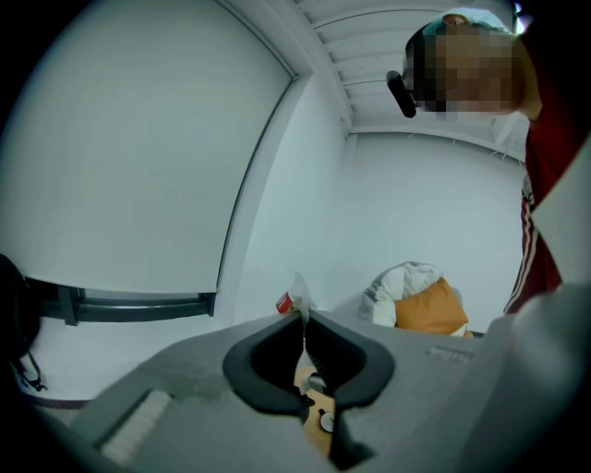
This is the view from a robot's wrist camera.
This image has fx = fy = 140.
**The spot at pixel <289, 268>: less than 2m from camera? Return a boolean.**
true

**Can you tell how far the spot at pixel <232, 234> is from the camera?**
about 0.84m

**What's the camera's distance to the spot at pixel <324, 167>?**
about 1.26m

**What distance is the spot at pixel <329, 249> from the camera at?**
about 1.55m

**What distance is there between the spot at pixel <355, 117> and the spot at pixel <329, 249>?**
about 1.80m

